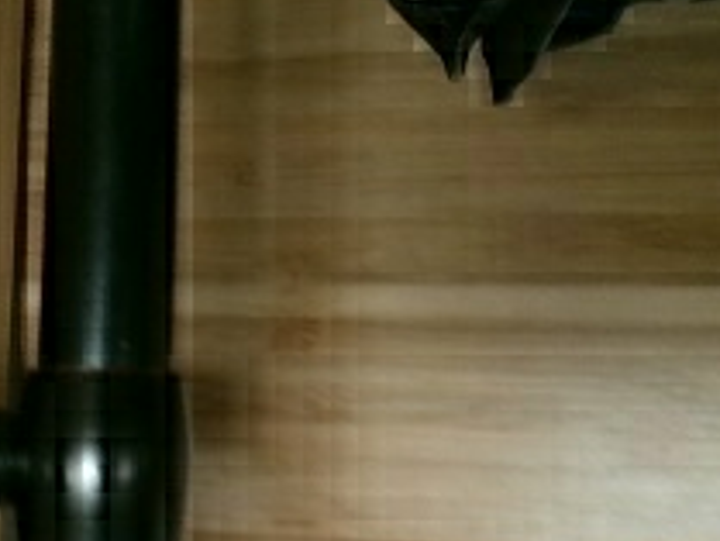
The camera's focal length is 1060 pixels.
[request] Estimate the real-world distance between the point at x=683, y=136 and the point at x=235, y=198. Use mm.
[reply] 95 mm.
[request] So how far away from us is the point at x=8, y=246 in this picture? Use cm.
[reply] 23.3 cm.
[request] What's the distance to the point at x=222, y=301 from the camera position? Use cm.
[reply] 23.6 cm.
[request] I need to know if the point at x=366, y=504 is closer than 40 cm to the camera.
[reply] Yes.
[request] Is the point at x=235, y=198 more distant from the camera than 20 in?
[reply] No.
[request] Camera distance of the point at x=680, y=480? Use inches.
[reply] 8.4 in.
